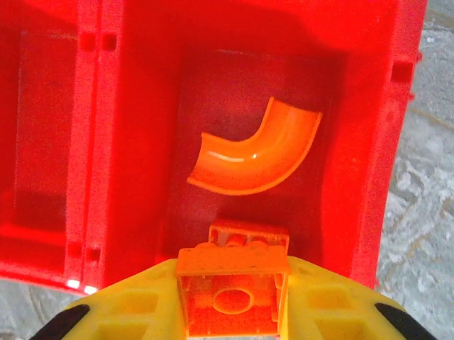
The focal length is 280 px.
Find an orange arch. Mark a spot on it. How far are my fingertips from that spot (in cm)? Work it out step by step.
Where the fingertips would meet: pixel (231, 275), depth ≈ 9.3 cm
Orange arch: pixel (248, 166), depth ≈ 16.6 cm
Ahead = object depth - fingertip depth = 16.6 - 9.3 = 7.3 cm
Right of the fingertips ≈ 1.1 cm
Down from the fingertips ≈ -3.8 cm
Straight-line distance = sqrt(ahead^2 + right^2 + down^2) = sqrt(7.3^2 + 1.1^2 + (-3.8)^2) = 8.3 cm
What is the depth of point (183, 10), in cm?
12.5
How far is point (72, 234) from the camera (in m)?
0.119
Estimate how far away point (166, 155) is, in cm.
17.5
